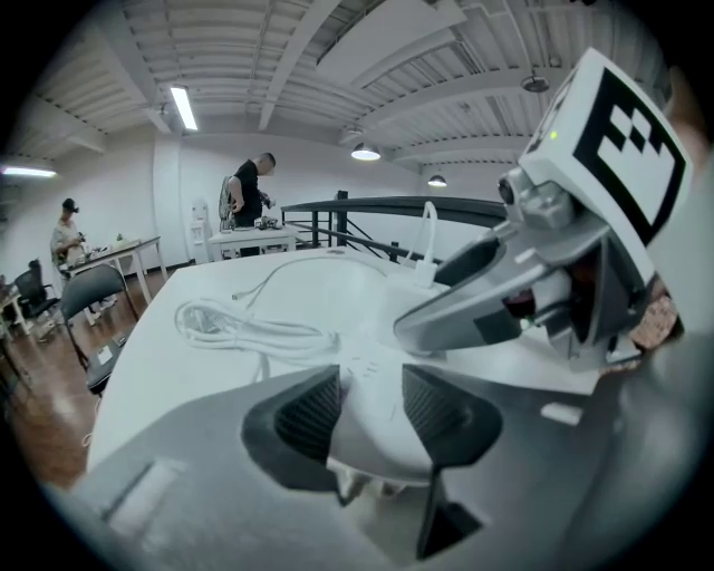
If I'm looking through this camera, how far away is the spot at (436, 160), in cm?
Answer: About 403.0 cm
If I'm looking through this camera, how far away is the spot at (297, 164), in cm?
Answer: About 295.5 cm
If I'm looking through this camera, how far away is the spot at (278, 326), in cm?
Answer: About 17.5 cm
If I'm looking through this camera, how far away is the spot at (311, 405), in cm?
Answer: About 7.7 cm
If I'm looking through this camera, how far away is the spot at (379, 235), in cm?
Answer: About 425.7 cm
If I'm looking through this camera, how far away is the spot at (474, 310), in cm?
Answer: About 6.8 cm
